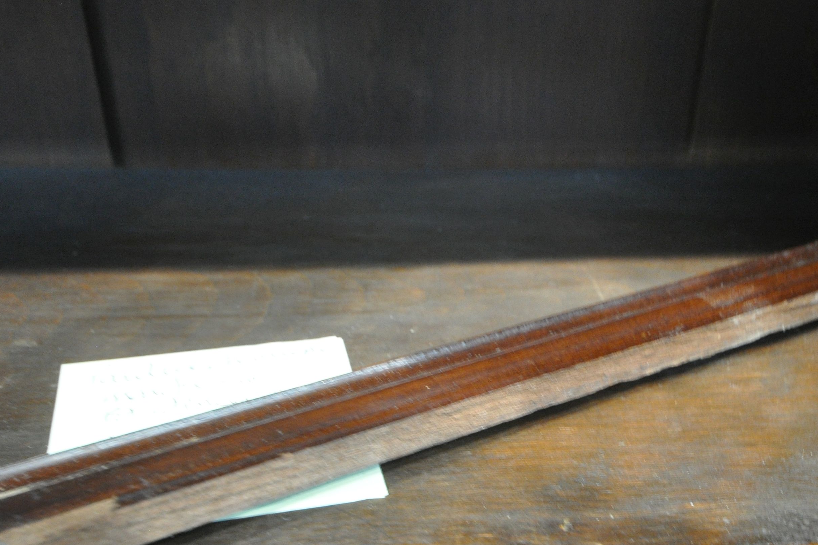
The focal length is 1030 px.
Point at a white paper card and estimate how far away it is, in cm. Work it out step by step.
Location: (195, 393)
Endpoints: (60, 387), (380, 468)
Span in the image = √((380 - 60)² + (468 - 387)²) = 330 px
Physical span ≈ 14.7 cm
Distance from the camera = focal length · physical span / span in the image = 1030 · 14.7 / 330 = 45.9 cm
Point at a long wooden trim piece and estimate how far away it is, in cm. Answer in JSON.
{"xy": [424, 400], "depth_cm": 43.2}
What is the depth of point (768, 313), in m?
0.518
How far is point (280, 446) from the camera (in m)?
0.397
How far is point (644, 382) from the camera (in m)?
0.498
